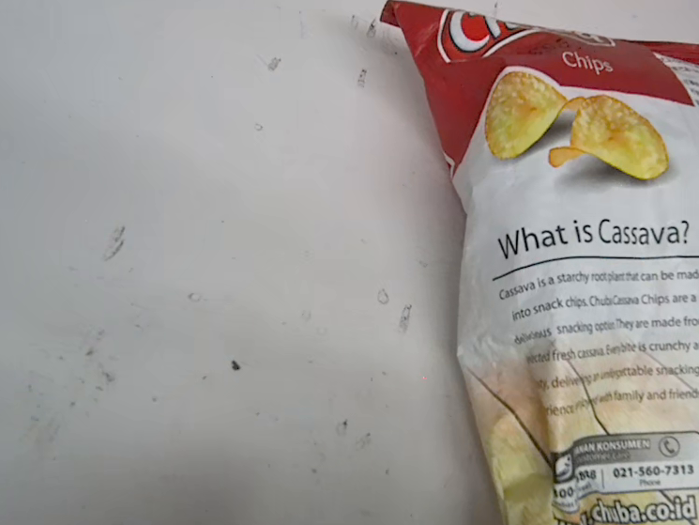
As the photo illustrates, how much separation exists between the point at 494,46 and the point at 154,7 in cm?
15.1

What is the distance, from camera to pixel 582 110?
20.2 cm

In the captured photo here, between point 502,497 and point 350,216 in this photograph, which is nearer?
point 502,497

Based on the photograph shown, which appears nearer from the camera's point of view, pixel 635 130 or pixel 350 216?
pixel 635 130

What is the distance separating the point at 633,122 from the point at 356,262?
0.357ft

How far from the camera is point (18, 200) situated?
21.8cm

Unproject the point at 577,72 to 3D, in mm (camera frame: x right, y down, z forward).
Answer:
(80, -62, 209)

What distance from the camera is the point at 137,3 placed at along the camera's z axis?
0.919 feet

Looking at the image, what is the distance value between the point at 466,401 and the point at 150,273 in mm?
112

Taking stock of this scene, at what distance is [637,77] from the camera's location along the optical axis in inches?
8.58

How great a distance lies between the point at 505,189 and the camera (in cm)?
19.8

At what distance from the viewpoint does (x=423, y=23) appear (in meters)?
0.236

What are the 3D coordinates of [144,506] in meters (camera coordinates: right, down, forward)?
(-0.052, 0.059, 0.179)

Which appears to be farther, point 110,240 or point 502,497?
point 110,240

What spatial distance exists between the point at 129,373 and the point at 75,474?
0.094 ft

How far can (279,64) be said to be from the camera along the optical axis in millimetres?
282

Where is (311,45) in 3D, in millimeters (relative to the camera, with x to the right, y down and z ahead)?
(-16, -95, 296)

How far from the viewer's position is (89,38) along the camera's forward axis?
26.2 centimetres

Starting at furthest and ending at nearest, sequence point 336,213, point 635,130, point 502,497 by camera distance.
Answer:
point 336,213 → point 635,130 → point 502,497

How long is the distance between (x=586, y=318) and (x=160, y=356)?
129 mm

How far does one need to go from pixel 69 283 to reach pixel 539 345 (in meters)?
0.144

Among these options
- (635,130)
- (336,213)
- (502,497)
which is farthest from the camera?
(336,213)

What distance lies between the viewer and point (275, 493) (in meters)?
0.188
